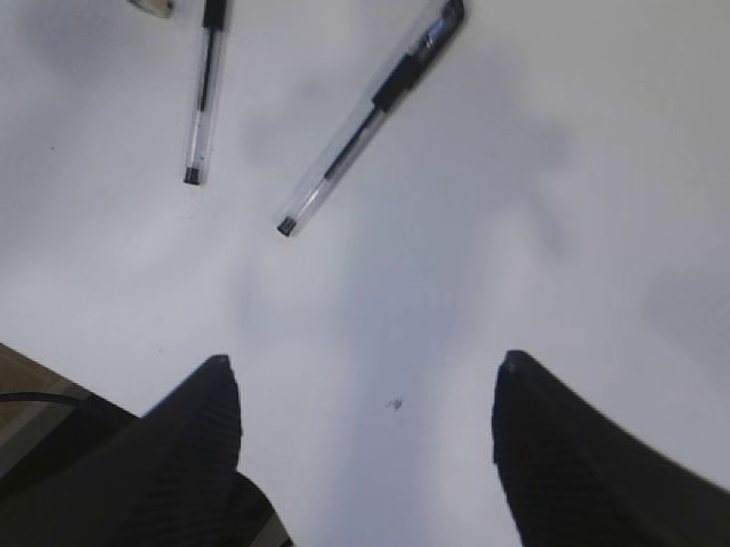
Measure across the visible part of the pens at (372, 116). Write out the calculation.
Actual size ≈ 1.8 cm
Opposite edges: (356, 105), (383, 124)
Size in pixels = sqrt((383 - 356)^2 + (124 - 105)^2) = 33 px
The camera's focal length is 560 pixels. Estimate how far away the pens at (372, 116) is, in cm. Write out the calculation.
Depth = focal length * actual size / size in pixels = 560 * 1.8 / 33 = 30.5 cm
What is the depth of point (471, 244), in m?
0.291
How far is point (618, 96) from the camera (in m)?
0.280
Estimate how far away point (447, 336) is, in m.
0.293
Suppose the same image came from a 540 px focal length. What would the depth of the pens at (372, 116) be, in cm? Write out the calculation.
Depth = focal length * actual size / size in pixels = 540 * 1.8 / 33 = 29.5 cm
